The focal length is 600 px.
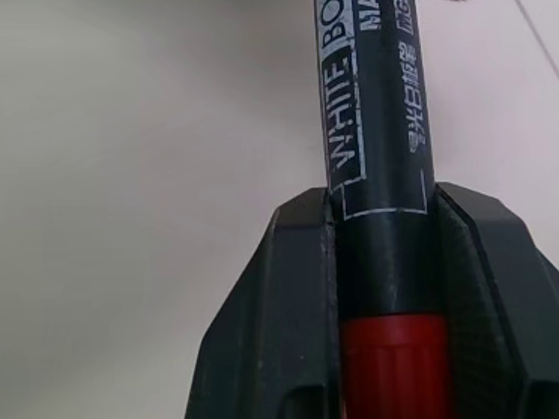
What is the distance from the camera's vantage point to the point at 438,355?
0.256 feet

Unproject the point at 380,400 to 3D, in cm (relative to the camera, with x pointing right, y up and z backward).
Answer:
(1.3, -2.5, -7.7)

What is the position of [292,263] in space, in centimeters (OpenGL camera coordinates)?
(0.2, -0.6, -7.2)

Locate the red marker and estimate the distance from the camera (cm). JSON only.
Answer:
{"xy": [367, 98], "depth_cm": 9.1}

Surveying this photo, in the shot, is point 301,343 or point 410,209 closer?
point 301,343

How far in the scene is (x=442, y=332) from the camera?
79mm

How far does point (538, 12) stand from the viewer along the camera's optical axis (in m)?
0.285

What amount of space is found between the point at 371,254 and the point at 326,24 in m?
0.040

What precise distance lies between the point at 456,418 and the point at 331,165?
4.0cm

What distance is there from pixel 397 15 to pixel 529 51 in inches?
8.17

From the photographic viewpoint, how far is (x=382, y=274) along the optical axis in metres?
0.082

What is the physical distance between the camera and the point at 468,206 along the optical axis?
0.081m

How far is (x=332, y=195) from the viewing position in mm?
92

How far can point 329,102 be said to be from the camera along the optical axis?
0.310 feet

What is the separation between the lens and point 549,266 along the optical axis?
7.2cm

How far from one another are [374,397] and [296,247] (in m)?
0.022
